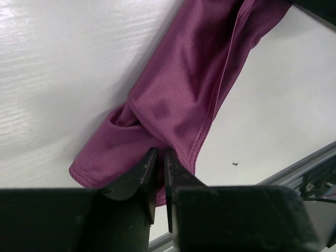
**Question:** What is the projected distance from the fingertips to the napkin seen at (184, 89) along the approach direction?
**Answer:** 4.9 centimetres

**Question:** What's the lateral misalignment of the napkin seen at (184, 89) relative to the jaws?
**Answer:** Right 1.8 centimetres

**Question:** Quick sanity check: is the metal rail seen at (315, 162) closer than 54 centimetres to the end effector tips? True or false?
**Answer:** True

